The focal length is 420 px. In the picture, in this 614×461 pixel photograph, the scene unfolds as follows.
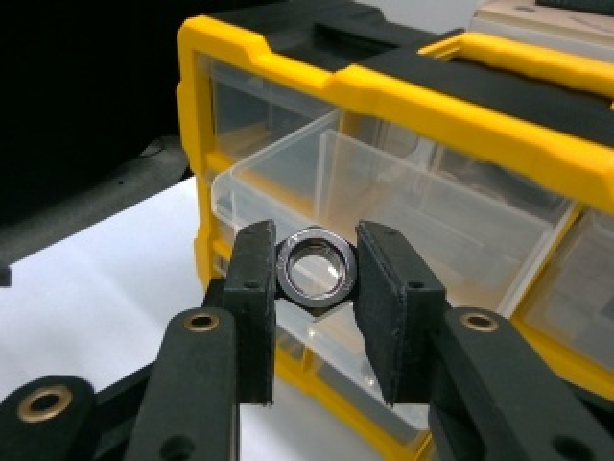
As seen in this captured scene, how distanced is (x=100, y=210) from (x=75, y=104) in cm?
38.3

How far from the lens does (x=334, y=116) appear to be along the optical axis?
221 mm

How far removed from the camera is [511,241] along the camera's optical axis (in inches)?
7.23

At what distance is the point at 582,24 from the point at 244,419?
51.72 inches

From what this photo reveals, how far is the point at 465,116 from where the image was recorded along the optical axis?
0.19 metres

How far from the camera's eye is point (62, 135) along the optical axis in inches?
52.31

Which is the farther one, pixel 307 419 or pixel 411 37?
pixel 307 419

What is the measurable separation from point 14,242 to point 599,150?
1.59 meters

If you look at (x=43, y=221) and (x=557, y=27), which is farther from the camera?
(x=43, y=221)

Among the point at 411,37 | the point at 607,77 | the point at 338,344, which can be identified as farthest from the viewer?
the point at 411,37

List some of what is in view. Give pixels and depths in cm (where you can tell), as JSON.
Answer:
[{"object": "steel nut", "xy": [313, 266]}, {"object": "pulled-out drawer", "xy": [384, 204], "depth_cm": 21.8}]

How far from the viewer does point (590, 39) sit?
108.9 centimetres

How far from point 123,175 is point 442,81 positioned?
168.5 centimetres

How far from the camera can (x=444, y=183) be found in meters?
0.19

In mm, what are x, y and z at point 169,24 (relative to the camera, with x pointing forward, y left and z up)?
(1473, 496, 747)

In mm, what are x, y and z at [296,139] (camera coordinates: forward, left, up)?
(205, 5, 45)

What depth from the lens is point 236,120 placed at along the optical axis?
300 millimetres

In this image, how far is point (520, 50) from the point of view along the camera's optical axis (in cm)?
27.4
